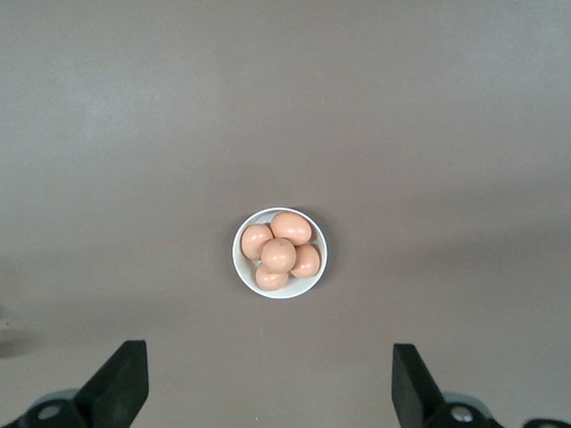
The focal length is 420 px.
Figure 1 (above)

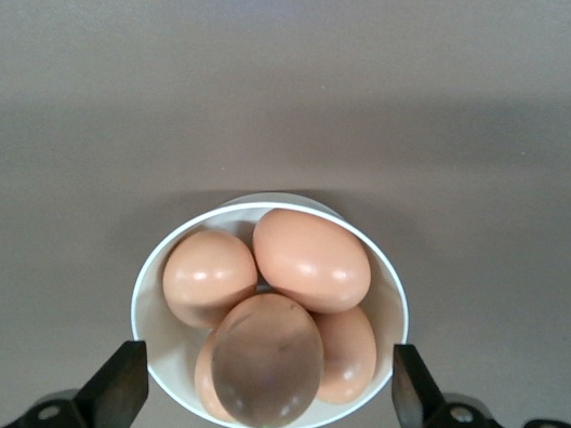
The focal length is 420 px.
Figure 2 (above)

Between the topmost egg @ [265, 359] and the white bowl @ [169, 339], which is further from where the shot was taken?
the white bowl
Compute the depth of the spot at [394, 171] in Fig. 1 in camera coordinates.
54.5 cm
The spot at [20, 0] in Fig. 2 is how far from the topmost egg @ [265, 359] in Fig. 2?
17.9 cm
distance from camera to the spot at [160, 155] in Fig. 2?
20.1 cm
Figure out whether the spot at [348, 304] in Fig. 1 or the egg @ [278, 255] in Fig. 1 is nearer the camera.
the egg @ [278, 255] in Fig. 1
